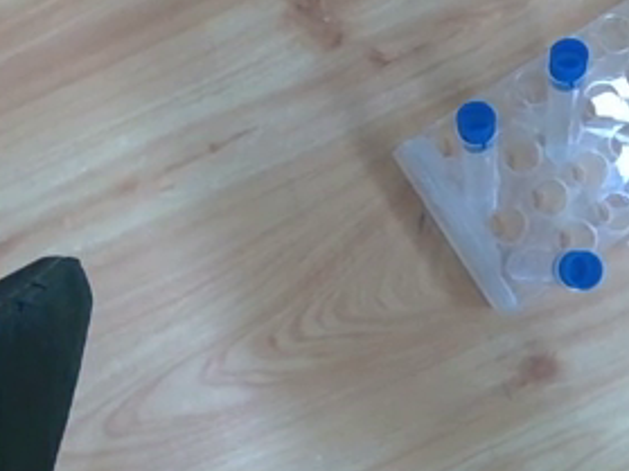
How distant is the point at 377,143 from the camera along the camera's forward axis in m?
0.397

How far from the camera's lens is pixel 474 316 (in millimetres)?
395

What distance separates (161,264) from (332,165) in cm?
7.9

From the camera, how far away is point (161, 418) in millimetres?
396

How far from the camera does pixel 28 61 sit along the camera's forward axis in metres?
0.398

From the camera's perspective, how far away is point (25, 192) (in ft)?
1.304

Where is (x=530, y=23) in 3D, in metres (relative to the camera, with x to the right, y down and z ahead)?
(0.090, -0.088, 0.396)

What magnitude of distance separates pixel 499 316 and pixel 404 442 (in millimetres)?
63

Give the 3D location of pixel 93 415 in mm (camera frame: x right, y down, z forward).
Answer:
(-87, 71, 397)

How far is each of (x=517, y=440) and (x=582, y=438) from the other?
27 mm

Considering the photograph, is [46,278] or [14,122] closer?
[46,278]

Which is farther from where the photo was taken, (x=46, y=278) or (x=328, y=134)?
(x=328, y=134)

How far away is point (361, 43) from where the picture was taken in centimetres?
39.7

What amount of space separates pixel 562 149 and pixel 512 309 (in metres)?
0.064

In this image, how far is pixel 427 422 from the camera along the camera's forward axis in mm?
395

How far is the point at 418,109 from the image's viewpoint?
1.302ft

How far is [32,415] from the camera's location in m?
0.132

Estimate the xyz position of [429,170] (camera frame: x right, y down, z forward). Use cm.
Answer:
(4.3, -2.5, 36.2)

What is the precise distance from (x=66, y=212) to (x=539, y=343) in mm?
198
